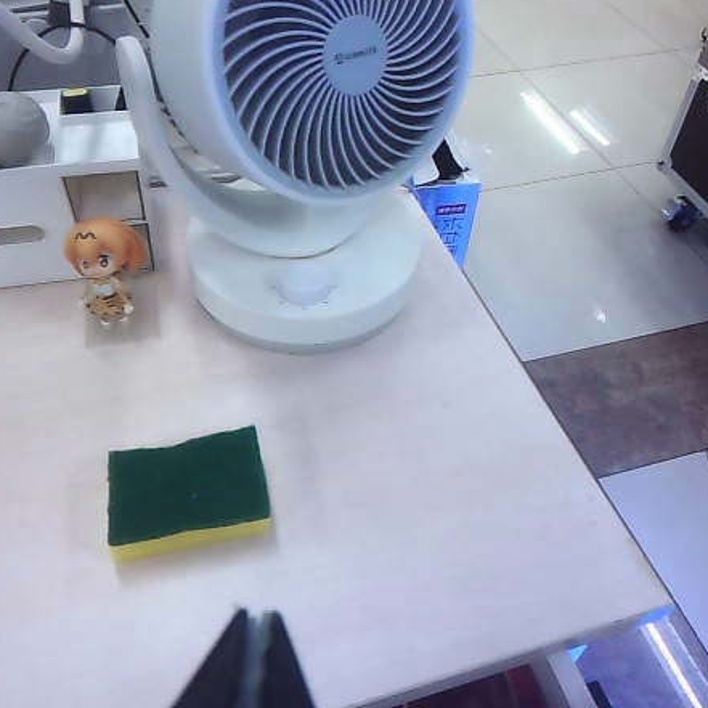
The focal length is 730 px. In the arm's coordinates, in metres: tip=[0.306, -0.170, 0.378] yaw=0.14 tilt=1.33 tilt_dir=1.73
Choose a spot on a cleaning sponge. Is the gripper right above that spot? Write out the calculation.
Cleaning sponge: at (188, 492)
Where the gripper would land: below the image
Gap right in the image ≈ -0.096 m
Gap up in the image ≈ 0.230 m
Image right, in the arm's axes = (cos(yaw), sin(yaw)) = (cos(0.14), sin(0.14)) = (0.990, 0.140)
Image up, in the arm's axes = (-sin(yaw), cos(yaw)) = (-0.140, 0.990)
Move = gap right · image right + gap up · image up = -0.096 · (0.990, 0.140) + 0.230 · (-0.140, 0.990) = (-0.127, 0.214) m
Goal = tip + move = (0.306, -0.170) + (-0.127, 0.214) = (0.179, 0.044) m
Length of the move = √((-0.127)² + 0.214²) = 0.249 m
Lined up (within 0.02 m)? 0.249 ≥ 0.02, so no
